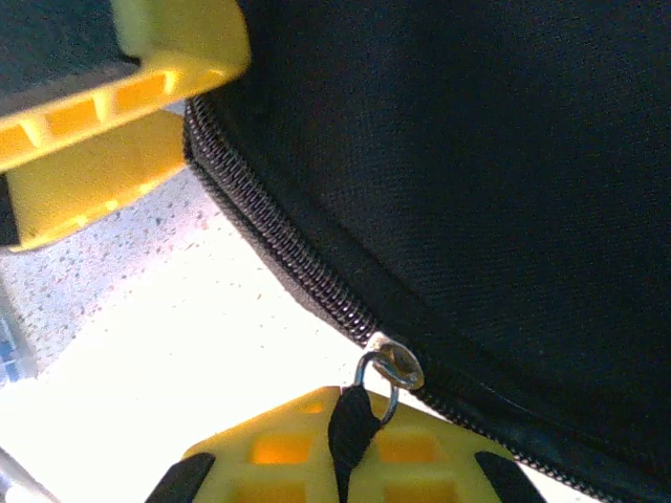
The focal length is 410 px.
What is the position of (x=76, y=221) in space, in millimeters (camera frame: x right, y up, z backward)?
(-82, 11, -128)

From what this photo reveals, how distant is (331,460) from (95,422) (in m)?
0.246

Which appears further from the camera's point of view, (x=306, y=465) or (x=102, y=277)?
(x=102, y=277)

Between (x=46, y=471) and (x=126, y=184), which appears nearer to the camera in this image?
(x=126, y=184)

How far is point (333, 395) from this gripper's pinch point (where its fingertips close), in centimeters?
1.0

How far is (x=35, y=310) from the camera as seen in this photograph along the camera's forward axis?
256 millimetres

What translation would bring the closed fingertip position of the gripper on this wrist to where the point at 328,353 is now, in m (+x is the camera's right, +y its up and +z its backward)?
(-0.006, -0.014, -0.109)

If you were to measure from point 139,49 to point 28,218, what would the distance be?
0.096 meters

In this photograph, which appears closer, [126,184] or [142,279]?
[126,184]

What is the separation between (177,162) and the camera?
0.143 meters

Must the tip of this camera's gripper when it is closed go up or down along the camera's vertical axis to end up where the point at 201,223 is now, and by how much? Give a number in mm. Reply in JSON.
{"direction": "up", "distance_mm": 52}

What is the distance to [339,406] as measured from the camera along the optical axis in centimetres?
7.8

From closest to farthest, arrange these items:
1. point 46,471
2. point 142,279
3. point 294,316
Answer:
1. point 294,316
2. point 142,279
3. point 46,471

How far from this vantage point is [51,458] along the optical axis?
258 millimetres

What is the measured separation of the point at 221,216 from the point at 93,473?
18.1cm

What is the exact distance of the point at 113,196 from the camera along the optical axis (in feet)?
0.435

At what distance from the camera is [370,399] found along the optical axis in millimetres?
83

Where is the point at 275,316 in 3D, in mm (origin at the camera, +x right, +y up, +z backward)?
(-32, -31, -209)

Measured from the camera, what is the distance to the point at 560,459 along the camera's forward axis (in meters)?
0.098

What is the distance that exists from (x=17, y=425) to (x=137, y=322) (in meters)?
0.123

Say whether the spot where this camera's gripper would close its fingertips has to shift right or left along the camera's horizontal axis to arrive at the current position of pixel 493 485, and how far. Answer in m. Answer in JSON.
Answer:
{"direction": "right", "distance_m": 0.020}

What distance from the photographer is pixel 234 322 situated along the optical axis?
216mm

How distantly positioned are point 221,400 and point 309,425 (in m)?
0.167

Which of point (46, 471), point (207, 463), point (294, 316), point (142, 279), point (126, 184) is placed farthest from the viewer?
point (46, 471)

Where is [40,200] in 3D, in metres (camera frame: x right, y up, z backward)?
(-0.090, 0.017, -0.124)

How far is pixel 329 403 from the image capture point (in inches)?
3.23

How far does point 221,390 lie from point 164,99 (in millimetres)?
181
